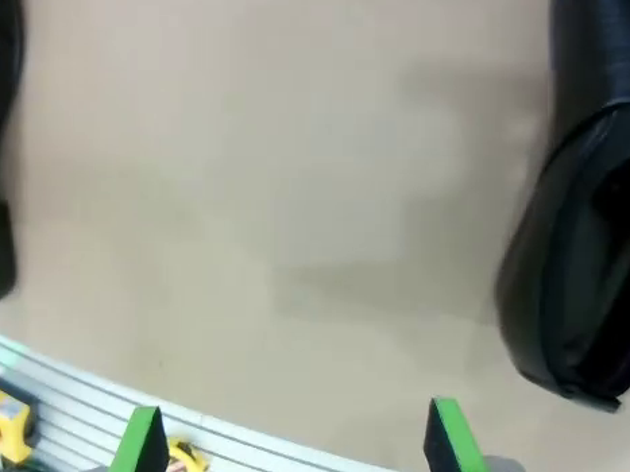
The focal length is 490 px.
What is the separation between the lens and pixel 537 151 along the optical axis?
0.770 feet

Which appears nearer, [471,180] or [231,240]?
[471,180]

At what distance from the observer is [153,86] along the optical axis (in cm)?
25.8

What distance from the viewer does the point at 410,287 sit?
0.265 m

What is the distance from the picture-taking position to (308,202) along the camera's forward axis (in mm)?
262

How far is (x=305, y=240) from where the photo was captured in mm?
268

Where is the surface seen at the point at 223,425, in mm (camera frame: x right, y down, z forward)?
(-94, 196, 477)

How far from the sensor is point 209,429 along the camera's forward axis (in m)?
0.482

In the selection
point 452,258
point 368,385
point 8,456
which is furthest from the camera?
point 8,456

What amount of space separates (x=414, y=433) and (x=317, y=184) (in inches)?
6.57

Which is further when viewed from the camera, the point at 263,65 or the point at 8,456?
the point at 8,456

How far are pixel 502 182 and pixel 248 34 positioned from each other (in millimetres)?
152

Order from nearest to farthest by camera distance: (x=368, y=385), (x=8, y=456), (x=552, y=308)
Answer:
(x=552, y=308), (x=368, y=385), (x=8, y=456)

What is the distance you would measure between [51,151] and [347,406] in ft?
0.809

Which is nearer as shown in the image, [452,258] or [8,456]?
[452,258]

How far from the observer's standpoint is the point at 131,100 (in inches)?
10.30

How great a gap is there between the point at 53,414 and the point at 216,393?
35.9 centimetres

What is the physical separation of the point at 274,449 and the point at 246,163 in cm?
33.7

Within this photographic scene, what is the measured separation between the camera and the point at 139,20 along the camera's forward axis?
249 mm

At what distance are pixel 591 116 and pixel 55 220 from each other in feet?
0.991

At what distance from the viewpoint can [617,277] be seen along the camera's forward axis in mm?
179

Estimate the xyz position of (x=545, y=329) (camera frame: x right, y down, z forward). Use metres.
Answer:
(0.090, 0.035, 0.174)

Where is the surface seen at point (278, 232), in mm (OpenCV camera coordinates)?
(-20, -2, 269)
